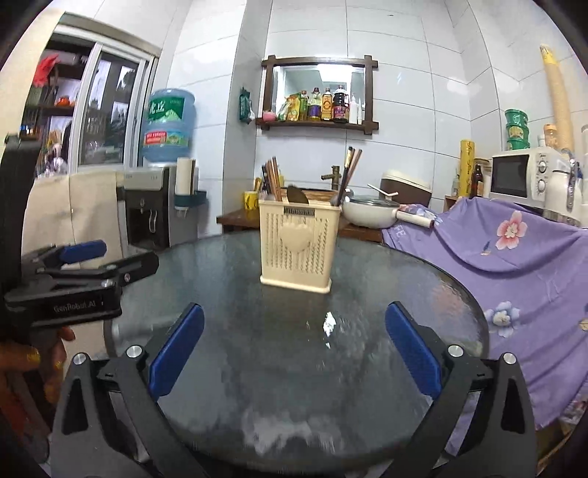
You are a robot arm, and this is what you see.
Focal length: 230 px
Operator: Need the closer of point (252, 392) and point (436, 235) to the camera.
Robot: That would be point (252, 392).
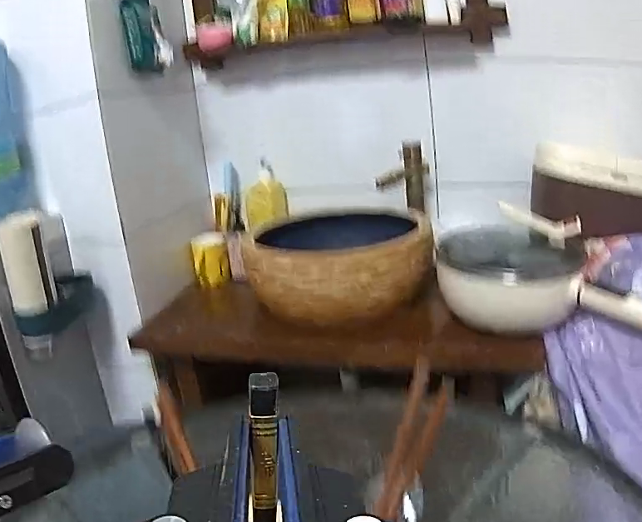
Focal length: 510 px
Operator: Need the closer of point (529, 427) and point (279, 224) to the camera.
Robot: That would be point (529, 427).
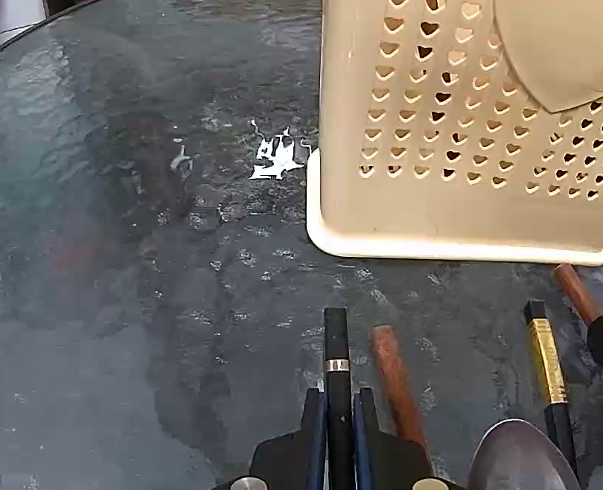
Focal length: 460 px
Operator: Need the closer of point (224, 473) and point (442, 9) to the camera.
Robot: That would be point (442, 9).
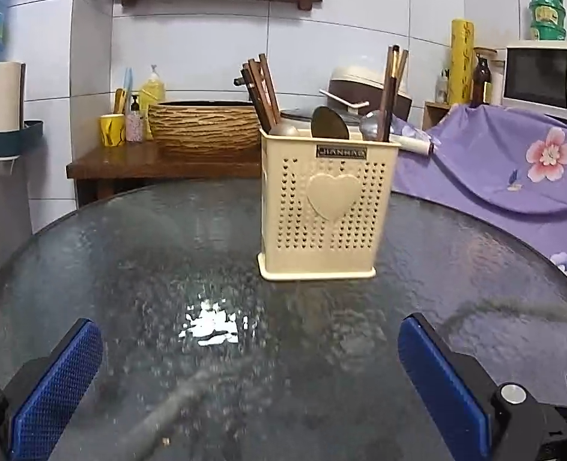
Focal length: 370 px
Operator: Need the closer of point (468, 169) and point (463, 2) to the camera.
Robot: That would be point (468, 169).
